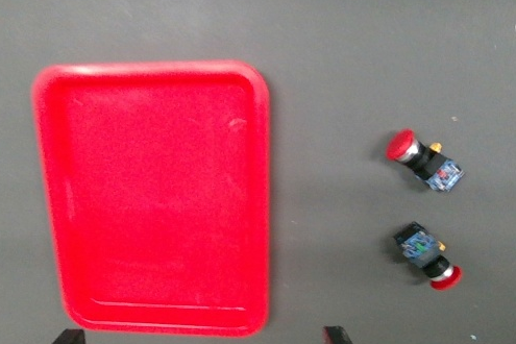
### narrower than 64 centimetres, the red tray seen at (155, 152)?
Yes.

